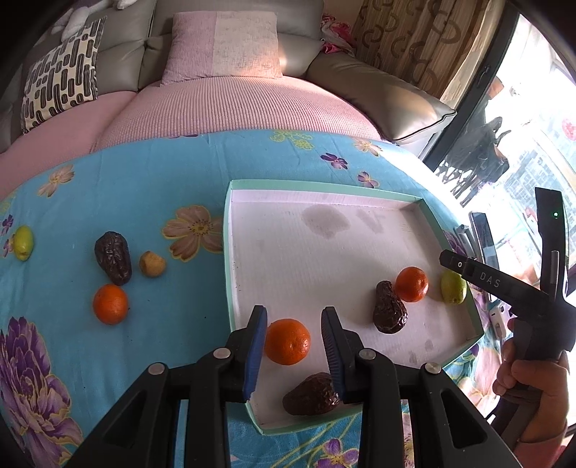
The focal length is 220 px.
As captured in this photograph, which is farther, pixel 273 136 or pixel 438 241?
pixel 273 136

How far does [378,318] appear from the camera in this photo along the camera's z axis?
187mm

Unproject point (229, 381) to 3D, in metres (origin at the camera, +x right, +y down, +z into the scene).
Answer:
(-0.021, 0.044, 0.065)

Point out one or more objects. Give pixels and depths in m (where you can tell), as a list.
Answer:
- small green fruit (23,241)
- small tan fruit (152,264): 0.167 m
- turquoise floral cloth (144,180): 0.234 m
- wrinkled dark brown date (311,393): 0.132 m

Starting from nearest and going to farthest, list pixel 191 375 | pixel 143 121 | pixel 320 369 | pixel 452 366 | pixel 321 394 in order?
pixel 191 375 < pixel 321 394 < pixel 320 369 < pixel 452 366 < pixel 143 121

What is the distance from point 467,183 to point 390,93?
961 millimetres

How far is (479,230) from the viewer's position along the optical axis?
11.13 inches

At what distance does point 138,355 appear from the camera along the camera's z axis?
0.14 m

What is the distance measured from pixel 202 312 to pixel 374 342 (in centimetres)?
16.1

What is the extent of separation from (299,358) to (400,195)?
269 mm

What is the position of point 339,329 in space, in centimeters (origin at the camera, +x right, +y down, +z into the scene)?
(2.1, 3.3, 9.3)

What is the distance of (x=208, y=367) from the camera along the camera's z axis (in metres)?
0.07

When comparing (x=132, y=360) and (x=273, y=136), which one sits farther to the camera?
(x=273, y=136)

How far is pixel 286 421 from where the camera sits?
0.14 m

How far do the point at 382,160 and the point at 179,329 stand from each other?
0.45m

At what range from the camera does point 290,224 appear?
0.796 ft

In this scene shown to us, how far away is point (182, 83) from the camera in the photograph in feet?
1.46

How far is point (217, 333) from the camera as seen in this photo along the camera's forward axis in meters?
0.17
